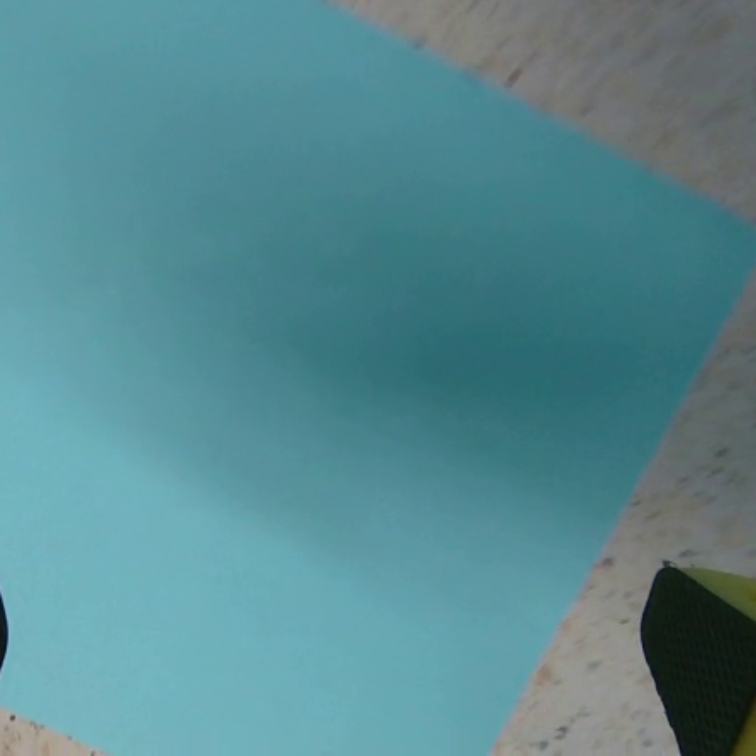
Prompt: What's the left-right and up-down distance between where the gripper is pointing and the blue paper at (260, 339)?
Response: Left: 1.5 cm; up: 0.3 cm

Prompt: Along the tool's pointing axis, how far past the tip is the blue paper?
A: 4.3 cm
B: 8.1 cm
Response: B

